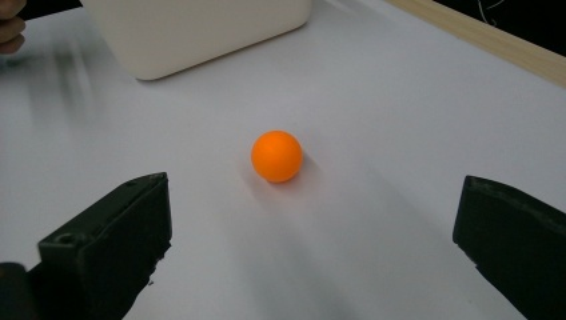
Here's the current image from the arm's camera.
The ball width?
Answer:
0.039 m.
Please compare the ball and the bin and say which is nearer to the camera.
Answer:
The ball.
